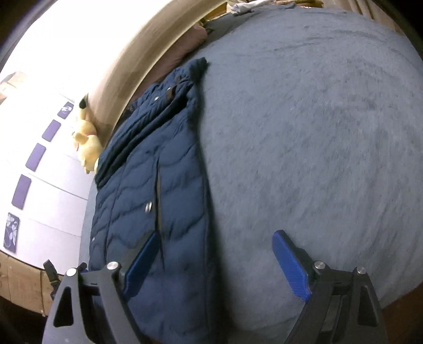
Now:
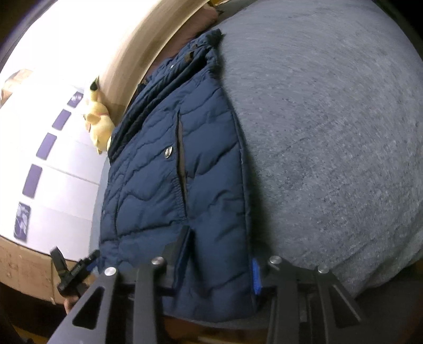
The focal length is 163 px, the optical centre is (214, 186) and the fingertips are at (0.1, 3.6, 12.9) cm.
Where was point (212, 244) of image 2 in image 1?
[181, 303]
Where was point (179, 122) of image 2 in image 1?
[158, 175]
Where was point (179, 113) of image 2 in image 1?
[158, 164]
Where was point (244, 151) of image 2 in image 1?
[209, 225]
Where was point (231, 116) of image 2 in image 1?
[203, 182]
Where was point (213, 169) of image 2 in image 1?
[184, 238]
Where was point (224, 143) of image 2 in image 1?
[192, 215]
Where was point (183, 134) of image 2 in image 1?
[161, 191]
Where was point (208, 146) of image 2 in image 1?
[180, 214]
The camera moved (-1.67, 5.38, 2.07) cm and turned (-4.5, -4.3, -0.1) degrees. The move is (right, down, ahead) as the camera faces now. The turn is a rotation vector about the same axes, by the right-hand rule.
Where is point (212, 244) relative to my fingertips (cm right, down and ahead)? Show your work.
In image 1: (181, 303)
Lens distortion: too large to triangulate
Depth ≈ 11.4 cm
Right of the camera = (x - centre x) · depth / focal length = (212 - 214) · 11.4 / 163 = -0.1 cm
Down from the camera = (y - centre y) · depth / focal length = (244 - 186) · 11.4 / 163 = 4.1 cm
From the fingertips = (right, down, depth) - fingertips = (-0.1, 4.1, 11.4) - (0.1, 3.6, 12.9) = (-0.2, 0.5, -1.5) cm
If I closed now, would that point be between the fingertips? yes
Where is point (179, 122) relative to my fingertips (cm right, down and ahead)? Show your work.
In image 1: (158, 175)
Lens distortion: too large to triangulate
Depth ≈ 20.5 cm
Right of the camera ≈ -4.6 cm
Down from the camera ≈ -8.7 cm
From the fingertips = (right, down, depth) - fingertips = (-4.6, -8.7, 20.5) - (0.1, 3.6, 12.9) = (-4.7, -12.3, 7.6) cm
If I closed now, would that point be between the fingertips? no
